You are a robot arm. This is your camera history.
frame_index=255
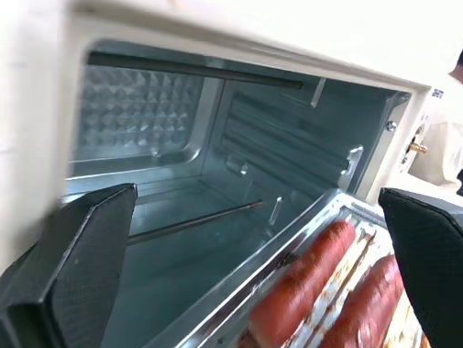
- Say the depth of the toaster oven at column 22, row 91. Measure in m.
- 0.075 metres.
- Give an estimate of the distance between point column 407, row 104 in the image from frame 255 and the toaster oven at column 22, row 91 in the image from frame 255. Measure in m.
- 0.286 metres.
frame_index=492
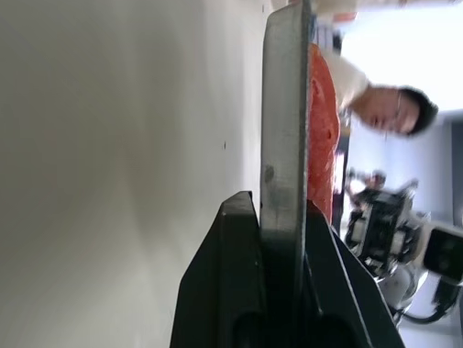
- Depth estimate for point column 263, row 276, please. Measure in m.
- 0.062 metres.
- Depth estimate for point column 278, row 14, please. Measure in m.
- 0.067 metres.
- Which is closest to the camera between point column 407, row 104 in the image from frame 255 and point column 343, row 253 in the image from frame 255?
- Point column 343, row 253 in the image from frame 255.
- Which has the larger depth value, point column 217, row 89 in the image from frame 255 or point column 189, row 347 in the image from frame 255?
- Point column 217, row 89 in the image from frame 255.
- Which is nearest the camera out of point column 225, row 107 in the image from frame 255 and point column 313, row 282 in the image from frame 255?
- Point column 313, row 282 in the image from frame 255.
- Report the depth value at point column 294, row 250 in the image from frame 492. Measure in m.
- 0.063 metres.
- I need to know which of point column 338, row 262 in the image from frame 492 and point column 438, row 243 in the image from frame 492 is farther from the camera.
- Point column 438, row 243 in the image from frame 492.
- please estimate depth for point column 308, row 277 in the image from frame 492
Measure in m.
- 0.062 metres.
